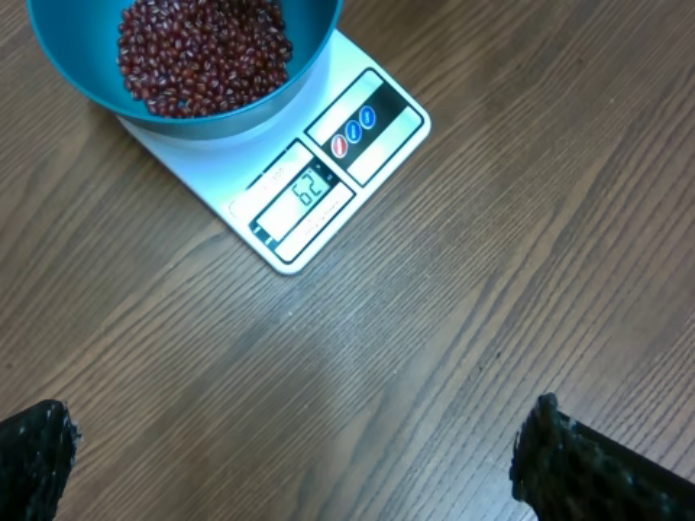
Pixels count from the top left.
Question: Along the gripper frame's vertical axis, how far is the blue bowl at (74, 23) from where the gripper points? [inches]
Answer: 3.0 inches up

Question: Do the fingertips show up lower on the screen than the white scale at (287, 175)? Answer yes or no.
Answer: Yes

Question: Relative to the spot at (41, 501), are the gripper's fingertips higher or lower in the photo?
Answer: Higher

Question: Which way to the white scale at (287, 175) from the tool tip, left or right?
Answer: Left

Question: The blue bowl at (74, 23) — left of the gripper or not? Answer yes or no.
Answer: Yes

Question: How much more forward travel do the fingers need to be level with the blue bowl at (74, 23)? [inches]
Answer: 9.2 inches

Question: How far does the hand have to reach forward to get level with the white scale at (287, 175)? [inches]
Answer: 9.3 inches

